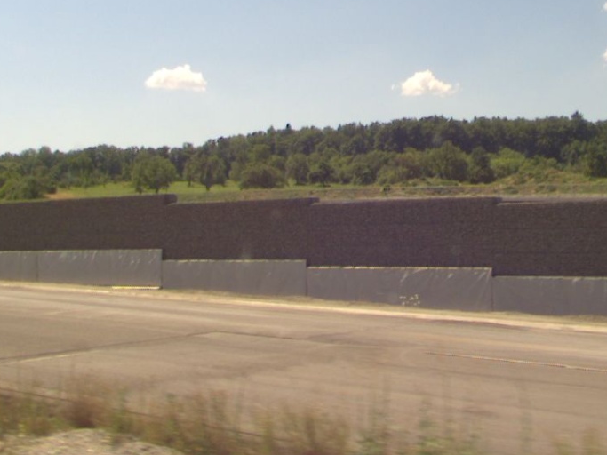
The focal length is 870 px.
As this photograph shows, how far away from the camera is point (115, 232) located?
52069 millimetres

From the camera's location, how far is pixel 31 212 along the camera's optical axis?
56694 mm

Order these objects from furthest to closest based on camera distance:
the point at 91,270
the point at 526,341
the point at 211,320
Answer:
the point at 91,270, the point at 211,320, the point at 526,341

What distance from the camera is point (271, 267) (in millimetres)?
44494

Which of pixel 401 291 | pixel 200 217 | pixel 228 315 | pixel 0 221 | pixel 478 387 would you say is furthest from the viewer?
pixel 0 221

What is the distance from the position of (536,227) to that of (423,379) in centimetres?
1862

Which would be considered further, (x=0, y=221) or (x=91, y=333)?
(x=0, y=221)

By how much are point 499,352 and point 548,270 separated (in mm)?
12877

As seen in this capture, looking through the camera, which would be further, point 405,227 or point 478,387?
point 405,227

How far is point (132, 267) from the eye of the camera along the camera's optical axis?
50.7 meters

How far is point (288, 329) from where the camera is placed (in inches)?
1128

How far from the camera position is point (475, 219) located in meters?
37.9

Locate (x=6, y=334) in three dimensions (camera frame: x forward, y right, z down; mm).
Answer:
(26158, -8613, 3003)

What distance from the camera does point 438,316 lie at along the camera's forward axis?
1334 inches

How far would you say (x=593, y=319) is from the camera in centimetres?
3128

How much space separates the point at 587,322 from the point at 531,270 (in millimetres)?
5273

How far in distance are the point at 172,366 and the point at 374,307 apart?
1702cm

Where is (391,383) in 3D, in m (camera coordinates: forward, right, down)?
(18.48, 1.88, 3.19)

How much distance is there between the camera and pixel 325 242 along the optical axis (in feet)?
141

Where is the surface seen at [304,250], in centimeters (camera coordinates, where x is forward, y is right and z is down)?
(4364, 7, 110)

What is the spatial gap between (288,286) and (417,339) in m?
18.0

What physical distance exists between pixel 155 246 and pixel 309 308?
15.5 metres

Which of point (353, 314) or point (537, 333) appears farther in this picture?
point (353, 314)
